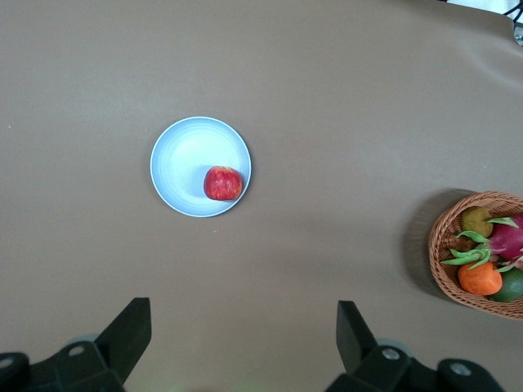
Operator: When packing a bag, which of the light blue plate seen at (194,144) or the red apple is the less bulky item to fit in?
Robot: the red apple
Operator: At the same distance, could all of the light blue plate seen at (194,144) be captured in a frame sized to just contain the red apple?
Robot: no
